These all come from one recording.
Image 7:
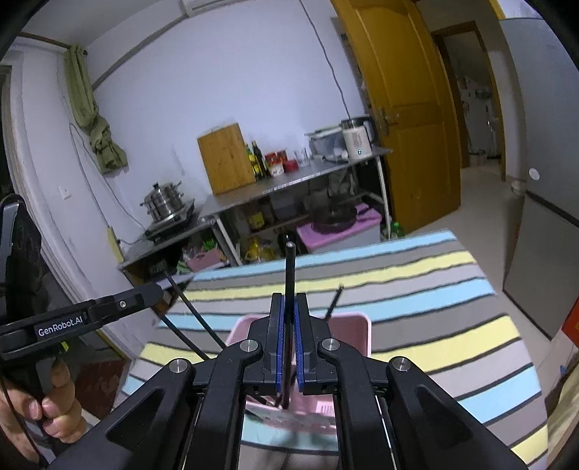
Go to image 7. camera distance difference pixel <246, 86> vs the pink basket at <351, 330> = 112 centimeters
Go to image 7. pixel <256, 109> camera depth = 141 centimeters
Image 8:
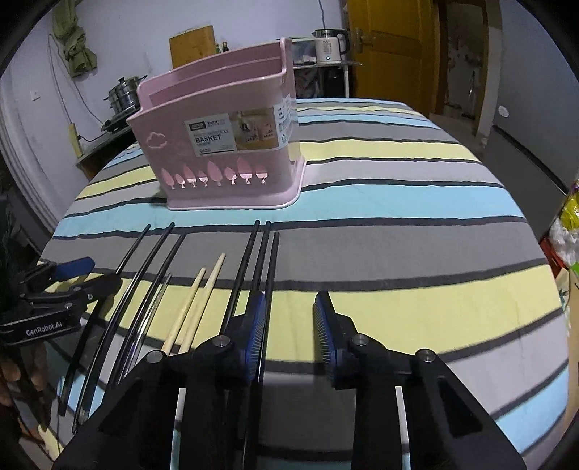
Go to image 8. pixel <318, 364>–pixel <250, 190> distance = 14 centimeters
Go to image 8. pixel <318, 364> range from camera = 11 centimeters
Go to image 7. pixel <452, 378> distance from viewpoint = 19 centimeters
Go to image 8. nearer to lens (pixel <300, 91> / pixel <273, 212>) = Pixel <273, 212>
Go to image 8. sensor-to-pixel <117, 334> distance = 13 centimeters
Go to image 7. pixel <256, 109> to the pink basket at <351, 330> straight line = 157 centimeters
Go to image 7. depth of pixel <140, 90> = 115 centimeters
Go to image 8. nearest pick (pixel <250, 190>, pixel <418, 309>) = Pixel <418, 309>
